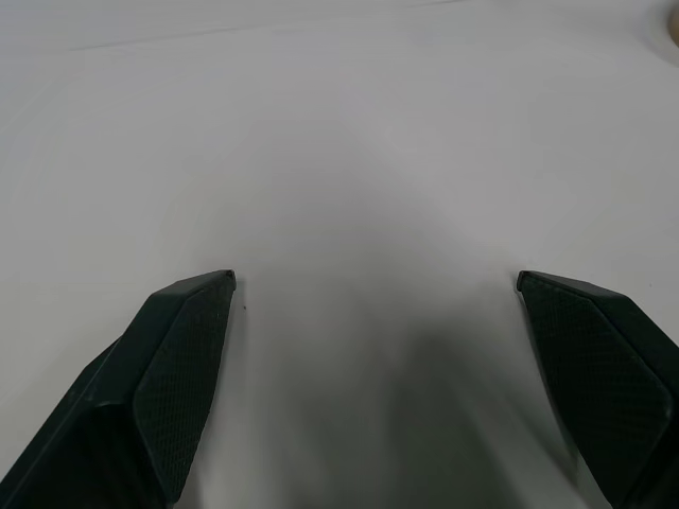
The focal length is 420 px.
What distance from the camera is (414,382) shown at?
92 mm

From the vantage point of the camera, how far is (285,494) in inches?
3.14

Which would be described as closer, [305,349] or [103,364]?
[103,364]

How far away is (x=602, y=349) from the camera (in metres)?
0.069

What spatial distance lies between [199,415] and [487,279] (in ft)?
0.243

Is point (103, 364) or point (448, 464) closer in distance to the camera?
point (103, 364)

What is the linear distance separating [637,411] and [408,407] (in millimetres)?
41

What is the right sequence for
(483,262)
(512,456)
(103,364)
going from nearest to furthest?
1. (103,364)
2. (512,456)
3. (483,262)

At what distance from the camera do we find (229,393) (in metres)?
0.090

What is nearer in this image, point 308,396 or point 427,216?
point 308,396

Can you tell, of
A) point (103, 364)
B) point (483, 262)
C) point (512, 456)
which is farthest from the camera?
point (483, 262)

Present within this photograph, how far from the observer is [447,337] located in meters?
0.098

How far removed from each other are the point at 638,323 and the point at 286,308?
70mm

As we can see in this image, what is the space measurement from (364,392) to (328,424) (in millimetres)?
11

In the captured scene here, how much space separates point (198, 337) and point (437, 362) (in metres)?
0.052

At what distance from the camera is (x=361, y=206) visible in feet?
0.390

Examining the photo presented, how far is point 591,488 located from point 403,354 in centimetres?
4.4

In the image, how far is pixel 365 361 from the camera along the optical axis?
9.5 centimetres

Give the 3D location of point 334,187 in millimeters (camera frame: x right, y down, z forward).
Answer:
(-1, -20, 123)

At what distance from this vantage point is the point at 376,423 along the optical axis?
0.286ft

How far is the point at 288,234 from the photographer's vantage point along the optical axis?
113mm

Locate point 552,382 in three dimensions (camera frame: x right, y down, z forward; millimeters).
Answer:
(42, 25, 81)

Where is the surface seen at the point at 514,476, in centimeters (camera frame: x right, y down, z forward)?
(3.4, 4.4, 8.1)
